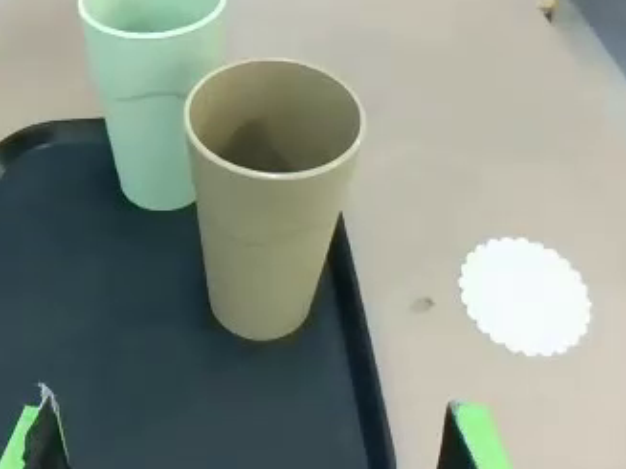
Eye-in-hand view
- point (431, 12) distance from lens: 681mm
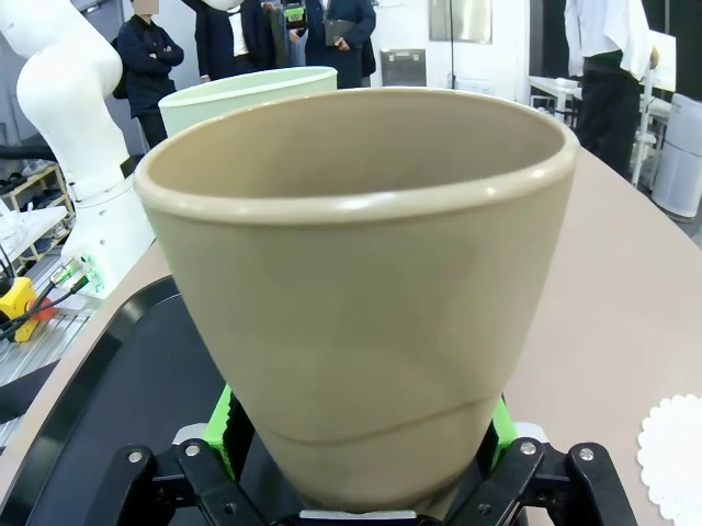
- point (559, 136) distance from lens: 63mm
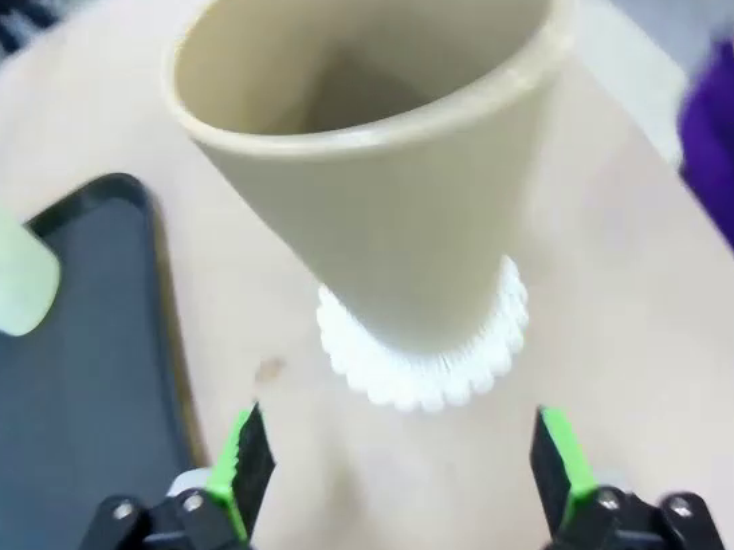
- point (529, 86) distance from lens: 69mm
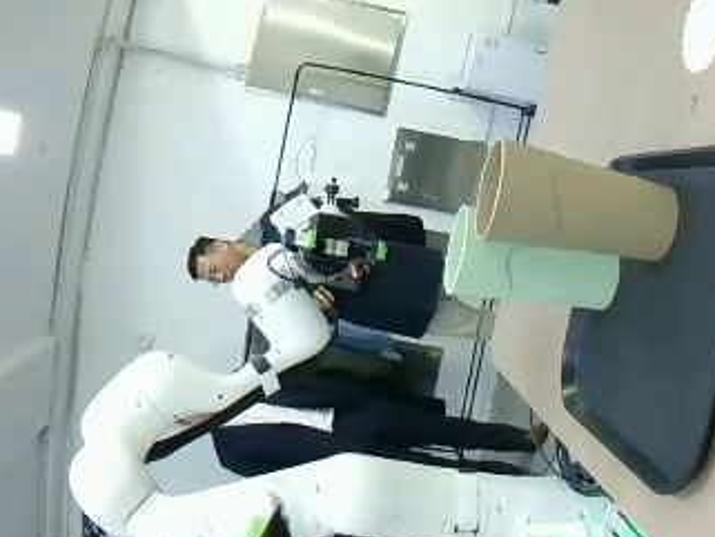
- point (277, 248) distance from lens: 1174mm
